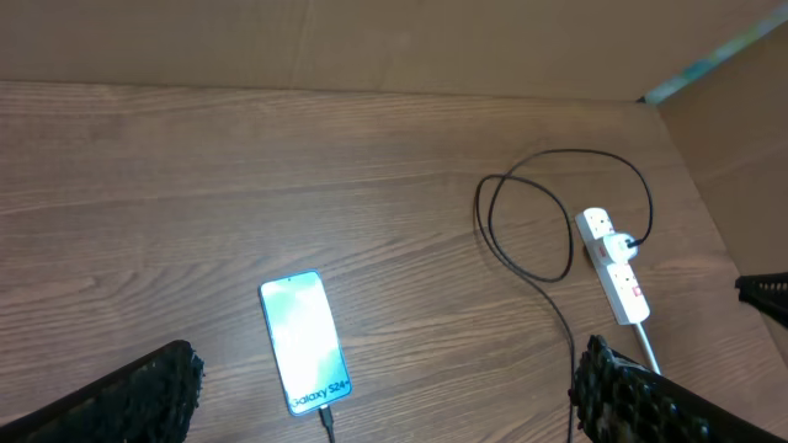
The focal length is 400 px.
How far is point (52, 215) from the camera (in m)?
0.438
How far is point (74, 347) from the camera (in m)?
0.403
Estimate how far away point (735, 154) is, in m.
0.857
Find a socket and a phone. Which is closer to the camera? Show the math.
Socket: pixel (611, 254), depth ≈ 66.0 cm
Phone: pixel (304, 340), depth ≈ 48.0 cm
Compare the depths: 48.0 < 66.0
Closer: phone
